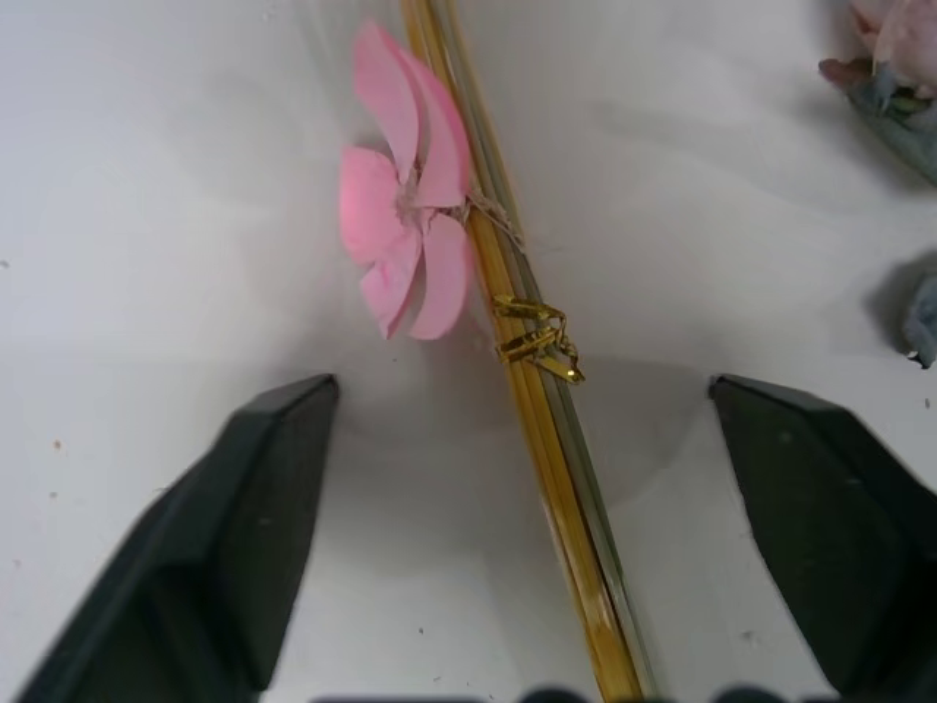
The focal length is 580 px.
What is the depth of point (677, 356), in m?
0.112
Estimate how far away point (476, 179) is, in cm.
10.3
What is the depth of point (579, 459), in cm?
9.7
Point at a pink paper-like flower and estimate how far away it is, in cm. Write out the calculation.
Position in the image: (396, 223)
Edges: (405, 50), (405, 308)
Apparent size = 308 - 50 = 258 px
True size: about 4.2 cm
Distance = focal length * true size / apparent size = 580 * 4.2 / 258 = 9.4 cm
